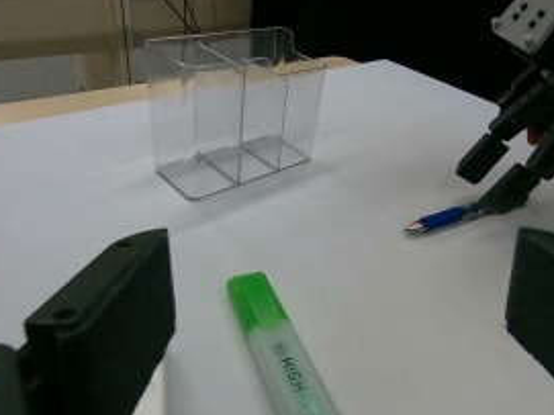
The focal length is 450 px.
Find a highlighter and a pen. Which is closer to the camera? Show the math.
Highlighter: at (287, 369), depth ≈ 21.0 cm
Pen: at (440, 219), depth ≈ 33.8 cm
Comparison: 21.0 < 33.8
Closer: highlighter
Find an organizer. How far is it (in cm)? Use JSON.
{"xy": [232, 107], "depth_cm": 30.9}
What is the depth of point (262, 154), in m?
0.356
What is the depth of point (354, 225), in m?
0.335
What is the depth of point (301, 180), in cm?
37.6
